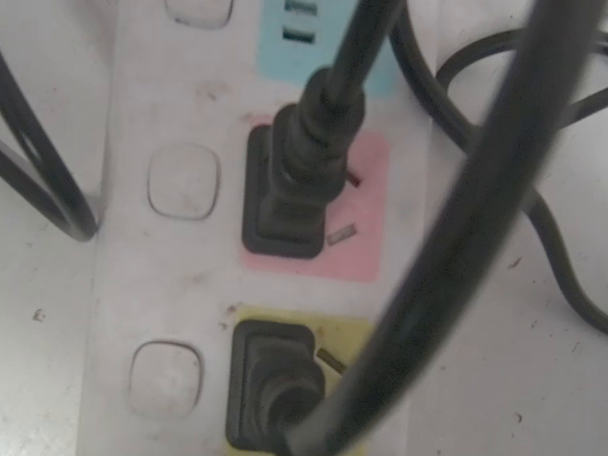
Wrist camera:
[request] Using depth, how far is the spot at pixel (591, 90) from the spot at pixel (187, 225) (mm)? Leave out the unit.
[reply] 147
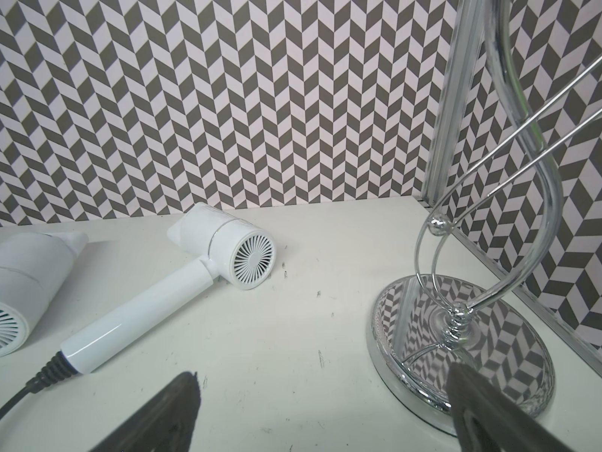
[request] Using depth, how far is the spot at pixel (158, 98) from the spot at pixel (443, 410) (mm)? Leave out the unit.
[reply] 518
